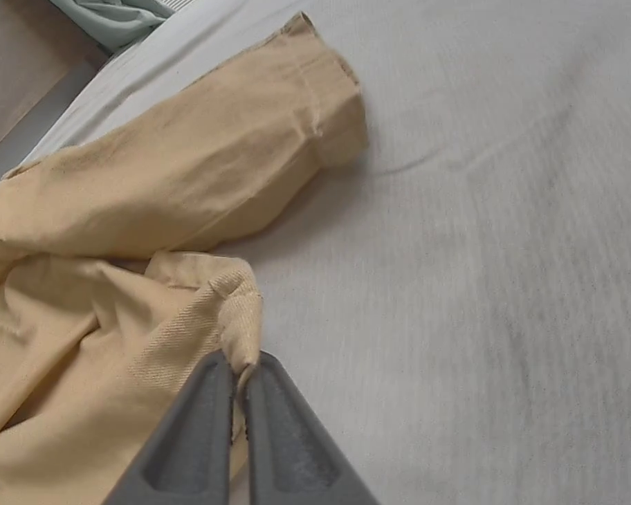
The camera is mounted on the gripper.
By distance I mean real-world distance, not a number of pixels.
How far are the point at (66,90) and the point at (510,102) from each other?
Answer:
135 centimetres
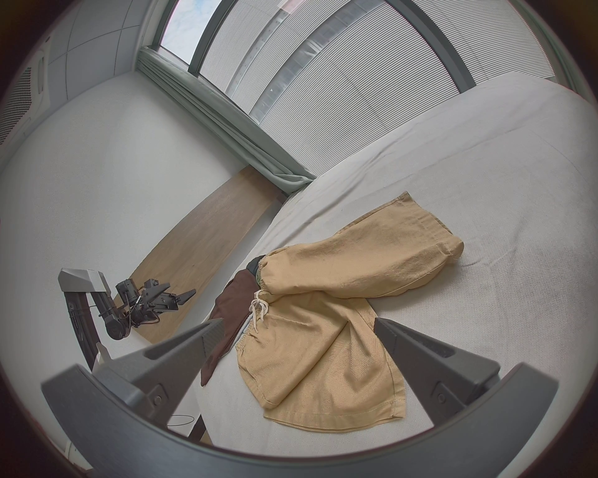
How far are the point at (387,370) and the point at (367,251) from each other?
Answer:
20 centimetres
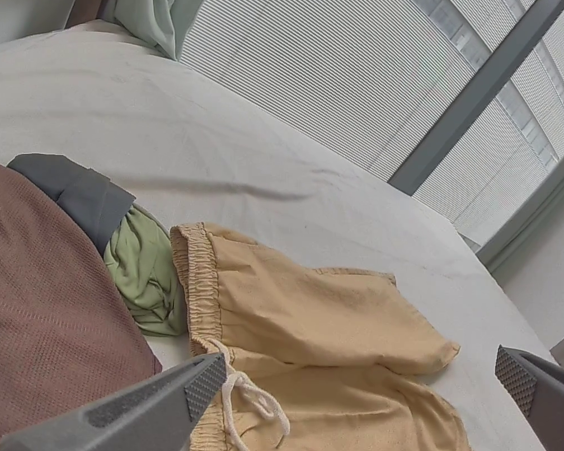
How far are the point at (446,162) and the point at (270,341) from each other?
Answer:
149 centimetres
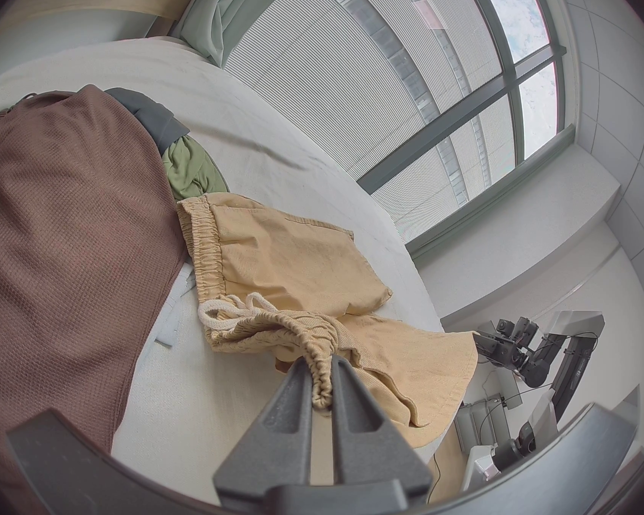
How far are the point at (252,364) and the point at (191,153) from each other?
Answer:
27 centimetres
